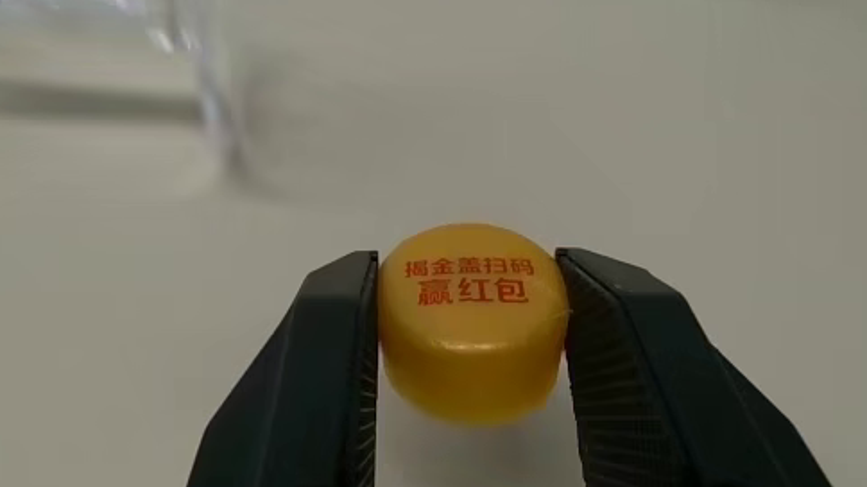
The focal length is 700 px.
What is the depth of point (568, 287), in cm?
9.2
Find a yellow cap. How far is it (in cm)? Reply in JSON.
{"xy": [475, 344], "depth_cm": 8.2}
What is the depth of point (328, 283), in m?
0.09
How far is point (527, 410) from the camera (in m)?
0.09
